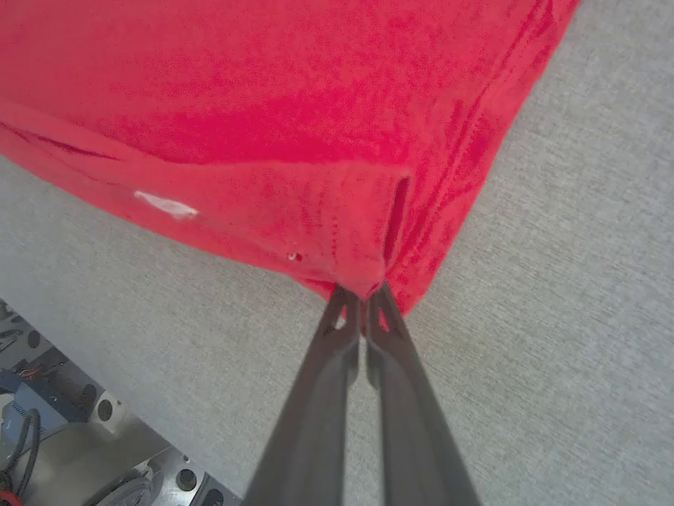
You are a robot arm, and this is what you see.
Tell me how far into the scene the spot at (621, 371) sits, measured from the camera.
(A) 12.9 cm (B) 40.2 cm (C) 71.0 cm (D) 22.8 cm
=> A
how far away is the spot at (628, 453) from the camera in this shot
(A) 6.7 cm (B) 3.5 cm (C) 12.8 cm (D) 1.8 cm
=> C
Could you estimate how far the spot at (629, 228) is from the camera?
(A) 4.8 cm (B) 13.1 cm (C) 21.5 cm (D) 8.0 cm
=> B
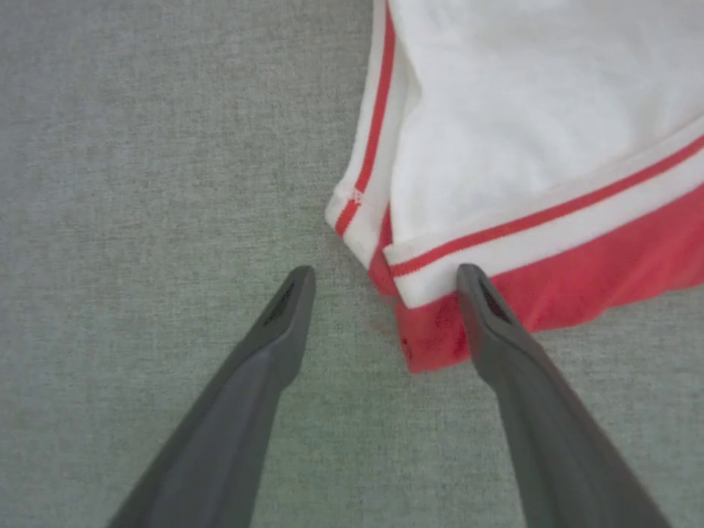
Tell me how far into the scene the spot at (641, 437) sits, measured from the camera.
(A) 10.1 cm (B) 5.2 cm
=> A
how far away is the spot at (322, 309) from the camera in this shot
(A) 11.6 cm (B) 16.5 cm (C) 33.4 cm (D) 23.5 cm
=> A
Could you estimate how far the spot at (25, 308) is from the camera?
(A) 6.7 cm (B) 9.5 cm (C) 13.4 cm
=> C
